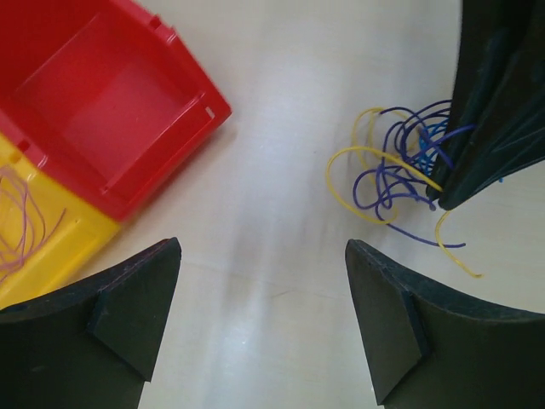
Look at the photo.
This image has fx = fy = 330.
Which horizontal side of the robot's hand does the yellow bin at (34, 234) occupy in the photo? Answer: Left
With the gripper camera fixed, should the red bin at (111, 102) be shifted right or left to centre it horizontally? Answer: Right
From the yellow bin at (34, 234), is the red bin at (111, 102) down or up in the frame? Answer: Up
